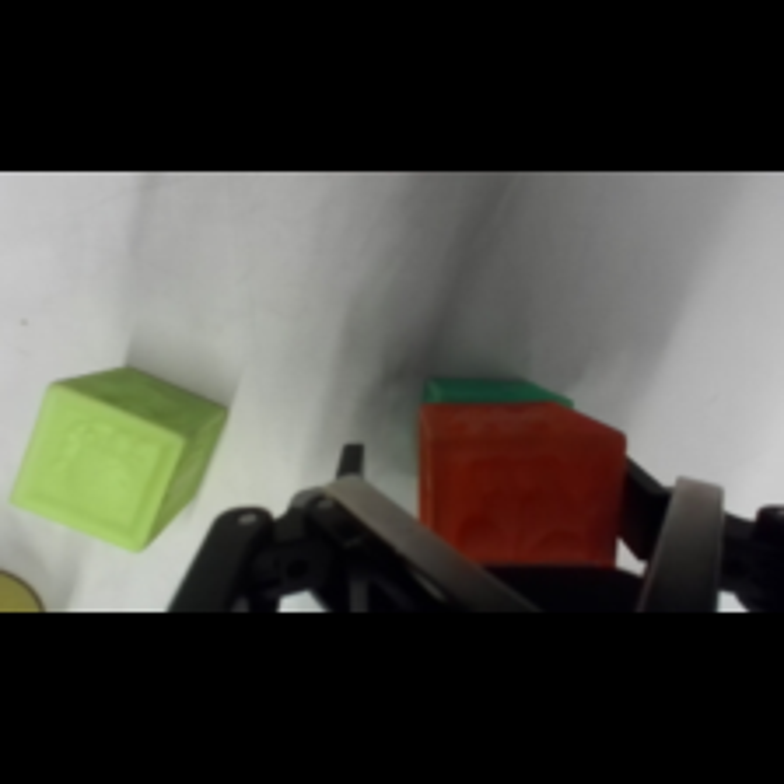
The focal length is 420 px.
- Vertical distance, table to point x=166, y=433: 4.9 cm
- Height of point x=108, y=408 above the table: 4.9 cm
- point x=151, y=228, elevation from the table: 0.0 cm
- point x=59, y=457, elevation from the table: 4.9 cm
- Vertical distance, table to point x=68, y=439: 4.9 cm
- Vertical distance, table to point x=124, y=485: 4.9 cm
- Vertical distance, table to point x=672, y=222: 0.0 cm
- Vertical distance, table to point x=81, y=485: 4.9 cm
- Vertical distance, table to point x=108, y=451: 4.9 cm
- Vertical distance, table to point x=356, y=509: 11.9 cm
